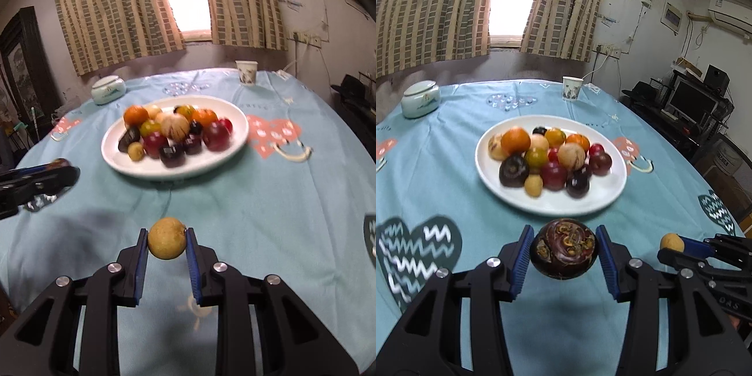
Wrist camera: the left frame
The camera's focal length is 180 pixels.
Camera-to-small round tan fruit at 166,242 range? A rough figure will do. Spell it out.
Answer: Eleven centimetres
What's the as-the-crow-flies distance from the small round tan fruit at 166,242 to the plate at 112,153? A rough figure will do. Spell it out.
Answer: Twenty-three centimetres
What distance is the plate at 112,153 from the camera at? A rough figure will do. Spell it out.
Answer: Twenty-nine centimetres
